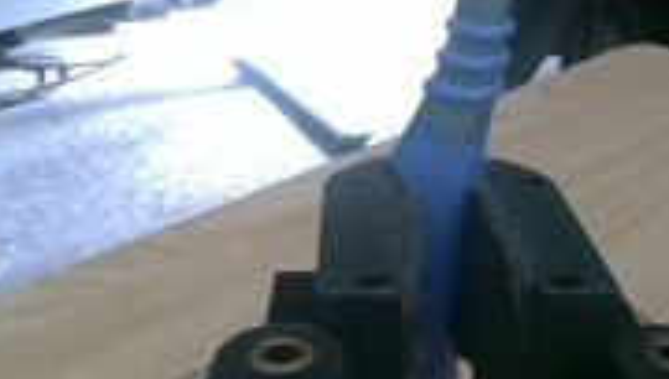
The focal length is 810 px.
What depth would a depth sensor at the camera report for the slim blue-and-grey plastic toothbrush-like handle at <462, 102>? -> Approx. 9.6 centimeters
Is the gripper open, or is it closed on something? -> Closed on an object
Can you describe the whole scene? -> Two black gripper jaws are around a slim blue and grey handle with raised rings, above a light wood-grain surface. Beyond the surface's edge is a bright, washed-out area with a dark, thin strip lying across it. Some dark cables or wires show at the upper left.
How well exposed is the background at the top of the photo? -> Overexposed and washed out in the middle
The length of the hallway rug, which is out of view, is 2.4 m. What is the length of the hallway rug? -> 2.4 m
